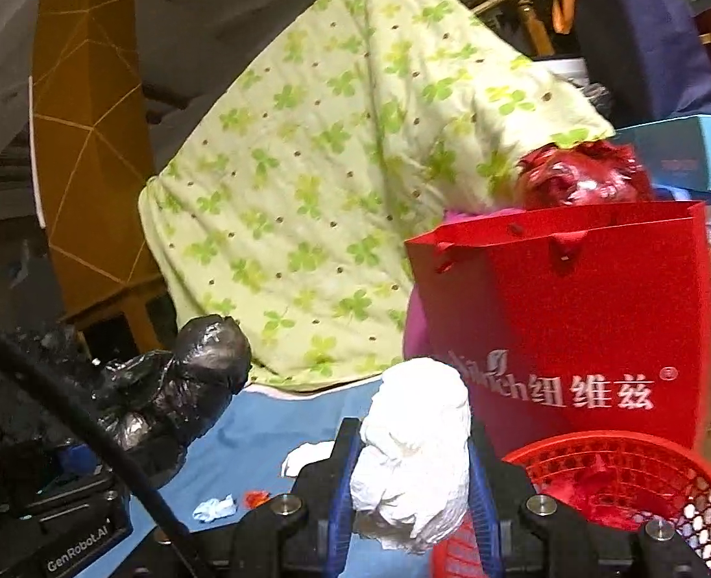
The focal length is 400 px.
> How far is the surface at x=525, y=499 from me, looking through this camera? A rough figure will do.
7 cm
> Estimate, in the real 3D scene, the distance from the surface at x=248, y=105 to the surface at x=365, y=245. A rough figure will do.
65 cm
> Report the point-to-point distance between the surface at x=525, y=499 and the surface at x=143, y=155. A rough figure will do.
169 cm
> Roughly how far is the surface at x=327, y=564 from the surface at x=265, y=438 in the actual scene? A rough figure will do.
81 cm
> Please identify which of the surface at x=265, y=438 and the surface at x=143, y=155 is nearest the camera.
The surface at x=265, y=438
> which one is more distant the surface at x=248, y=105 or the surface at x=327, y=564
The surface at x=248, y=105
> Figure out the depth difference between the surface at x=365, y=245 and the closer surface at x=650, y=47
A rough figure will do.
77 cm
